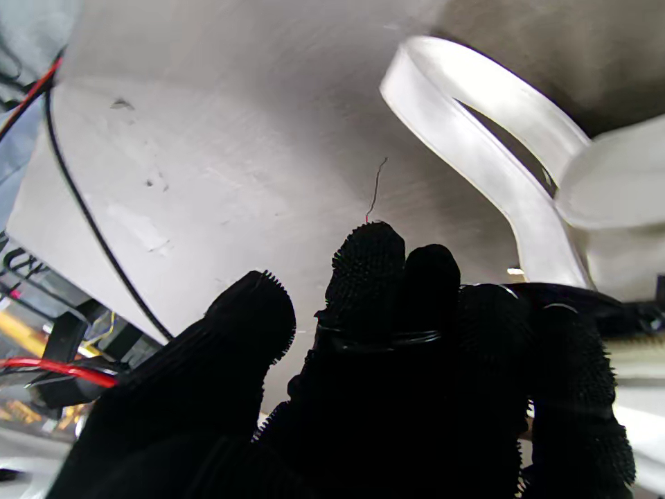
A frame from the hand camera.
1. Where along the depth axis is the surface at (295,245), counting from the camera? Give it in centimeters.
33.5cm
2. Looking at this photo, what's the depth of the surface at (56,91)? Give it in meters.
0.321m
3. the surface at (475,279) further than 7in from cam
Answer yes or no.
yes
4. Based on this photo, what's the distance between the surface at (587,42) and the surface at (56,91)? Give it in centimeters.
36.7cm
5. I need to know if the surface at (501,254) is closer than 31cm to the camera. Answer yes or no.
yes
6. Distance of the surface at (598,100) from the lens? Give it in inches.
5.7in
